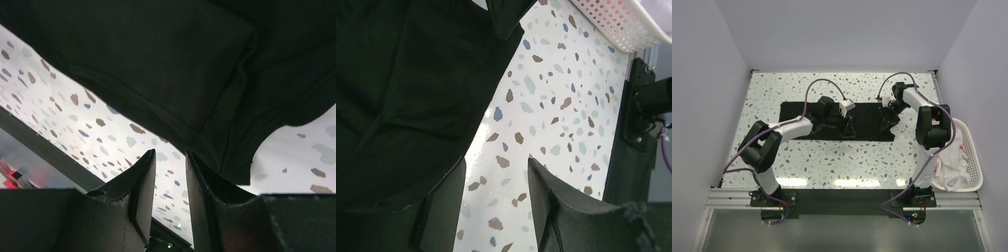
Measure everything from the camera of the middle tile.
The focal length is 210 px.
The distance between the lens and the black t-shirt seen at (x=404, y=94) is 20.7 centimeters.
Behind the point at (x=418, y=64), at a greater camera distance, sits the speckled desk seen at (x=556, y=105), by 9.5 centimeters.
The speckled desk seen at (x=556, y=105) and the white perforated basket seen at (x=619, y=21) sit about 19.3 centimeters from each other.
A straight line from the black t-shirt seen at (x=404, y=94) to the point at (x=455, y=233) would be 15.1 centimeters long.
